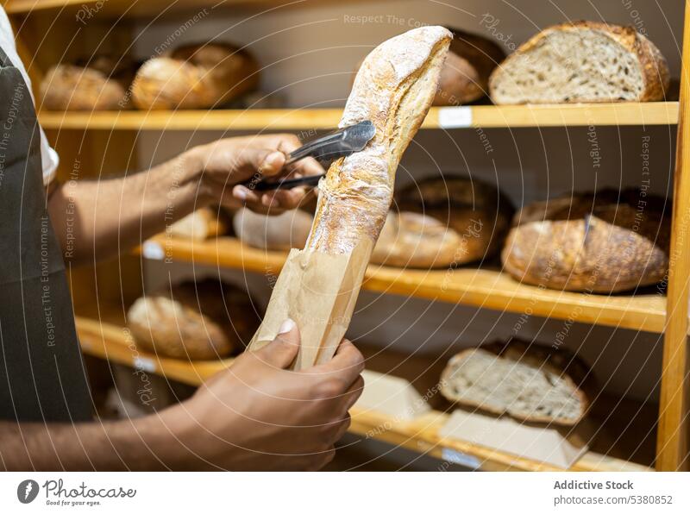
Between the sliced bread loaf near 582,66 and the baguette near 396,125, the one that lies farther from the camera is the sliced bread loaf.
The distance of the sliced bread loaf near 582,66 from the point at 542,273 is about 0.32m.
The brown paper bag near 315,301 lies at roughly 0.94m from the camera.
In camera coordinates, the bakery display shelf near 332,119 has a depth of 1.36m.
Looking through the camera, the point at 571,212 is about 1.34m away.
From the lens, the point at 342,39 is about 1.27m away.
